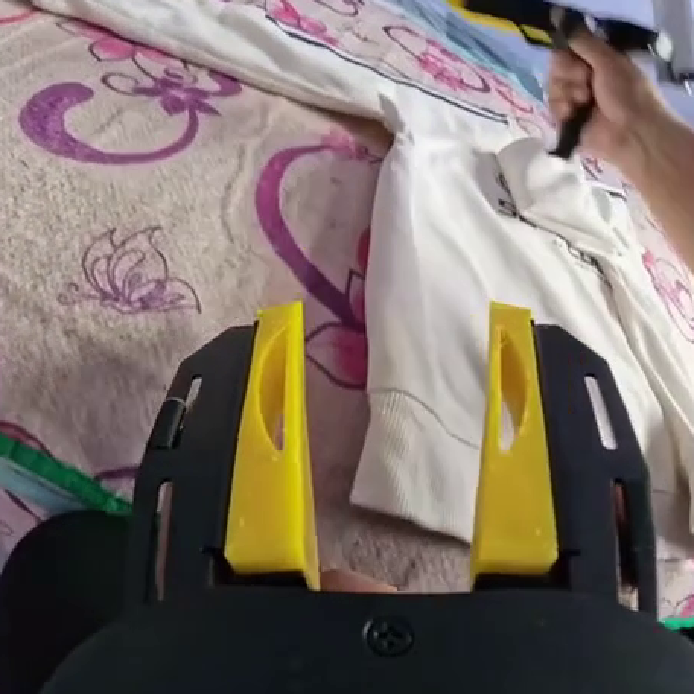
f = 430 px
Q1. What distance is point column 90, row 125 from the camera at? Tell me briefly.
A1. Depth: 0.281 meters.

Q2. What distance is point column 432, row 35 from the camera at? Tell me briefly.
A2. Depth: 0.976 meters.

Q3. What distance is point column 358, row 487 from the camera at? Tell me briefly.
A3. Depth: 0.231 meters.

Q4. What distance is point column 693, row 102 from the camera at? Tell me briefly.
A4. Depth: 1.334 meters.

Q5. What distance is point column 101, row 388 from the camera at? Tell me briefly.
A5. Depth: 0.221 meters.

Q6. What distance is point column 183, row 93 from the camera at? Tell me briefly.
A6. Depth: 0.359 meters.

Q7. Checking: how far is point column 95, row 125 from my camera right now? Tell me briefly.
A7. 0.284 meters, roughly.

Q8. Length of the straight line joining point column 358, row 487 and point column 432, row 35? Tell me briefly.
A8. Around 1.221 meters.

